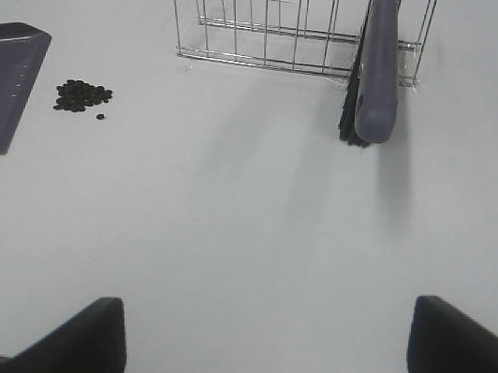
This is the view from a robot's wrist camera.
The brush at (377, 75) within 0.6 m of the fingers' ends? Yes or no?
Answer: yes
